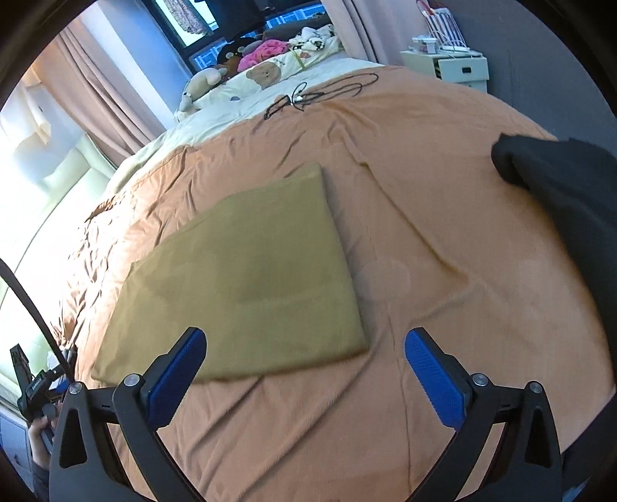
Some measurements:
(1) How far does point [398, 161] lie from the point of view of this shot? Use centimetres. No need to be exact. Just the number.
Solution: 31
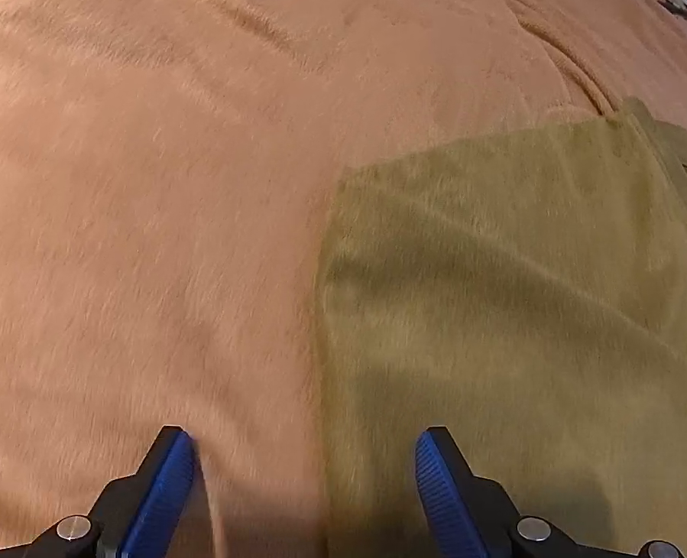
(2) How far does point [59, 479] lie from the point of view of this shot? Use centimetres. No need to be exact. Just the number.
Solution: 9
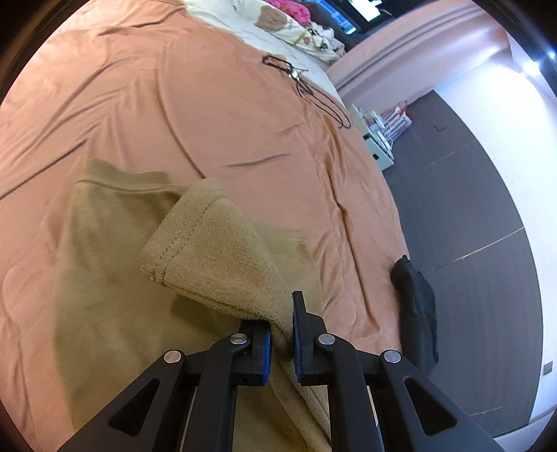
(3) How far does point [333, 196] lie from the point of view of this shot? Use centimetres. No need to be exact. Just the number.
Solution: 40
